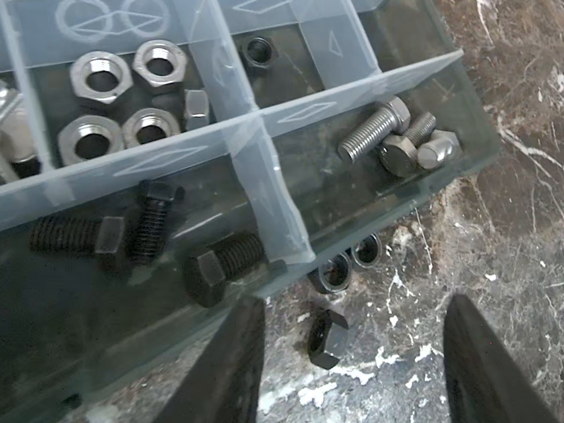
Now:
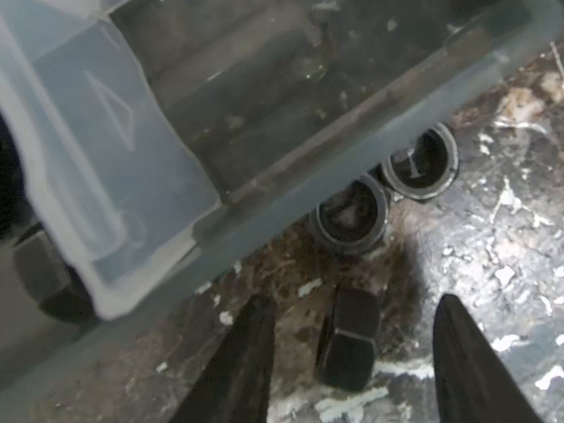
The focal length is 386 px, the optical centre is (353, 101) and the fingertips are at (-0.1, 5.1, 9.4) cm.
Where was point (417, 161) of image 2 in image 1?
[359, 254]
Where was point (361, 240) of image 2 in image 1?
[340, 285]
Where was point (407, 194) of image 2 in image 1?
[360, 265]
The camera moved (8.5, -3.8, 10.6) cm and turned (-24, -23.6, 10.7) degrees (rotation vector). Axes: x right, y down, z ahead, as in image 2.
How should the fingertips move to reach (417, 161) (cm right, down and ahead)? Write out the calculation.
Match in image 1: (359, 254)
Lens distortion: small
With the camera's turn undone = (359, 254) rotated by (24, 23.6, -10.7) degrees = (539, 71)
Parallax in x = 539 − 417 = 122 px
Pixels from centre = 539 − 353 = 186 px
Depth = (focal length × move right − pixels from centre × move ahead) / parallax = (386 × 8.5 − 186 × 10.6) / 122 = (3281 − 1971.6) / 122 = 1309.4 / 122 = 10.7 cm
Right of the camera = (x − centre x) × depth / focal length = (417 − 353) × 10.7 / 386 = 1.8 cm
Down from the camera = (y − centre y) × depth / focal length = (161 − 101) × 10.7 / 386 = 1.7 cm
From the fingertips = (right, down, depth) − fingertips = (1.8, 1.7, 10.7) − (-0.1, 5.1, 9.4) = (1.9, -3.4, 1.3) cm
Would the fingertips close on that exact spot? no
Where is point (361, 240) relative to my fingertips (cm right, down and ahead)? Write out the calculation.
Match in image 1: (340, 285)
Lens distortion: small
With the camera's turn undone = (340, 285) rotated by (24, 23.6, -10.7) degrees = (521, 101)
Parallax in x = 521 − 361 = 160 px
Pixels from centre = 521 − 353 = 168 px
Depth = (focal length × move right − pixels from centre × move ahead) / parallax = (386 × 8.5 − 168 × 10.6) / 160 = (3281 − 1780.8) / 160 = 1500.2 / 160 = 9.4 cm
Right of the camera ≈ 0.2 cm
Down from the camera ≈ 3.2 cm
From the fingertips = (right, down, depth) − fingertips = (0.2, 3.2, 9.4) − (-0.1, 5.1, 9.4) = (0.3, -1.9, 0.0) cm
Would the fingertips close on that exact spot? maybe
